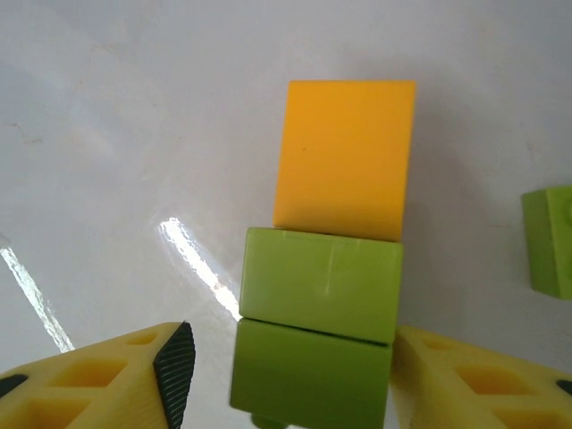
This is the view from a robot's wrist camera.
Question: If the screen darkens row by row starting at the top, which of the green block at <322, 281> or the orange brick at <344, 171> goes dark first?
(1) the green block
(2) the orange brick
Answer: 2

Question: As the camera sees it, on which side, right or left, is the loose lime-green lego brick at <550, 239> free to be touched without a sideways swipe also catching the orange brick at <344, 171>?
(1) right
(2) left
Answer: 1

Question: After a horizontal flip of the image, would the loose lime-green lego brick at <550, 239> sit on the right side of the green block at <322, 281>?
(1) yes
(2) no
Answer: 2

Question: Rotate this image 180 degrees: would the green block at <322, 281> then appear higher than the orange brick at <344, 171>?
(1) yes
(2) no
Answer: 1

